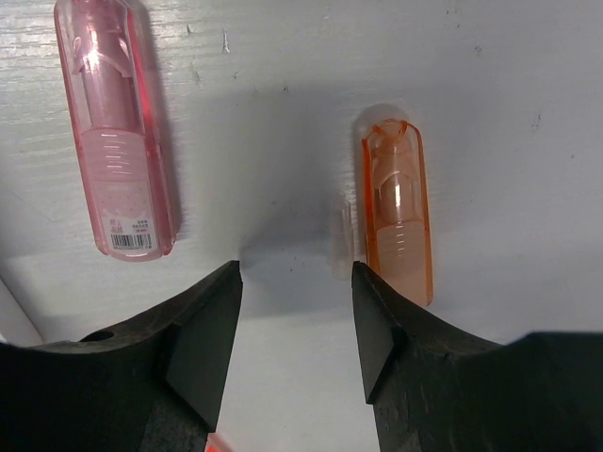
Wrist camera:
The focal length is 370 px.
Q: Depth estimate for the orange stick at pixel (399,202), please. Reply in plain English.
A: The orange stick at pixel (399,202) is at a depth of 13.5 centimeters.
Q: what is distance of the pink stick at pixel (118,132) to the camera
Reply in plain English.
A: The range from the camera to the pink stick at pixel (118,132) is 11.2 centimeters.
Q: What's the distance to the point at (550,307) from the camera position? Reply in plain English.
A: The range from the camera to the point at (550,307) is 18.8 centimeters.
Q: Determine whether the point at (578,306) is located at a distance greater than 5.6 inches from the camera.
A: yes
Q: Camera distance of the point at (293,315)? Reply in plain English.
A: The point at (293,315) is at a depth of 17.2 centimeters.
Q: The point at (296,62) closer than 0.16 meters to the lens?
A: yes
